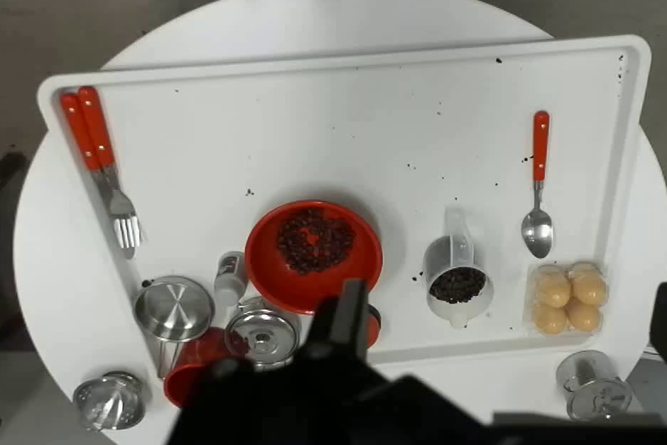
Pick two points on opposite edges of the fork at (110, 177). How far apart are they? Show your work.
Physical size ≈ 20.6 cm
Edges: (81, 87), (134, 251)
Apparent size = √((134 − 81)² + (251 − 87)²) = 172 px
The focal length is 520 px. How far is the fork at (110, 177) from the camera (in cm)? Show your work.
Depth = focal length × physical size / apparent size = 520 × 20.6 / 172 = 62.3 cm
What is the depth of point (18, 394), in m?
1.453
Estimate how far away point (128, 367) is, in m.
0.768
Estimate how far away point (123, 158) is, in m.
0.604
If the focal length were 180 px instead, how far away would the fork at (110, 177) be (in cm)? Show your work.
Depth = focal length × physical size / apparent size = 180 × 20.6 / 172 = 21.6 cm
